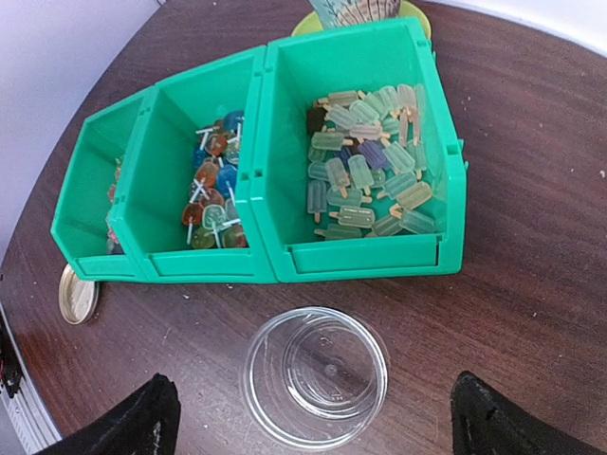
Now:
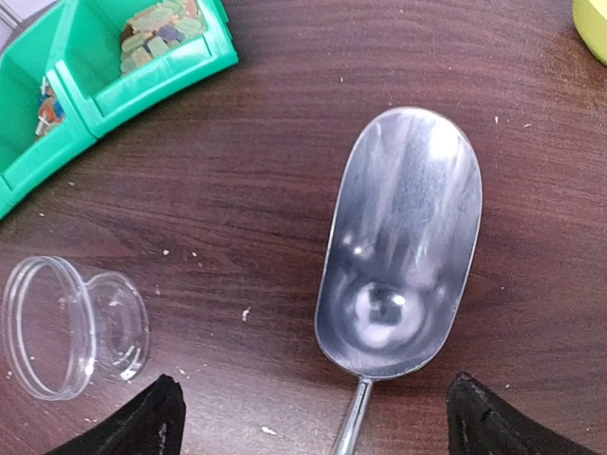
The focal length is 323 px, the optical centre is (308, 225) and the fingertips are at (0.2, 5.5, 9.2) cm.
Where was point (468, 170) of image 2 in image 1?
out of view
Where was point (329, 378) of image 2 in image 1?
out of view
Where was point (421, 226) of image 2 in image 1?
out of view
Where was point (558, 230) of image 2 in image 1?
out of view
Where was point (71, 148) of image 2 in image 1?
[248, 279]
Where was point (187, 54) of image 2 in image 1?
[412, 252]
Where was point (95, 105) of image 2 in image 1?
[291, 258]
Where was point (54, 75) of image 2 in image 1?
[247, 208]
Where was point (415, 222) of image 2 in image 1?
out of view
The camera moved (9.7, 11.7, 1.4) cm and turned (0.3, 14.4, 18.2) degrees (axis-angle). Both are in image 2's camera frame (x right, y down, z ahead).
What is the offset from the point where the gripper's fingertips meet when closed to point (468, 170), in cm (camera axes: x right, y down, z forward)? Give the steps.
Match in image 1: out of view, so can't triangulate
Depth ≈ 11.2 cm
Right of the camera ≈ 6.1 cm
Down from the camera ≈ -2.1 cm
Offset = (right, down, depth) - fingertips = (6.1, -2.1, 11.2) - (0.2, 5.5, 9.2) = (5.9, -7.6, 2.0) cm
Would the fingertips close on that exact spot? no
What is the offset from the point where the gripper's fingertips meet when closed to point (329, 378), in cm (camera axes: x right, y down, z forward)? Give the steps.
Match in image 1: out of view, so can't triangulate
Depth ≈ 15.6 cm
Right of the camera ≈ 1.1 cm
Down from the camera ≈ 8.1 cm
Offset = (right, down, depth) - fingertips = (1.1, 8.1, 15.6) - (0.2, 5.5, 9.2) = (0.9, 2.6, 6.4) cm
Would the fingertips close on that exact spot? no
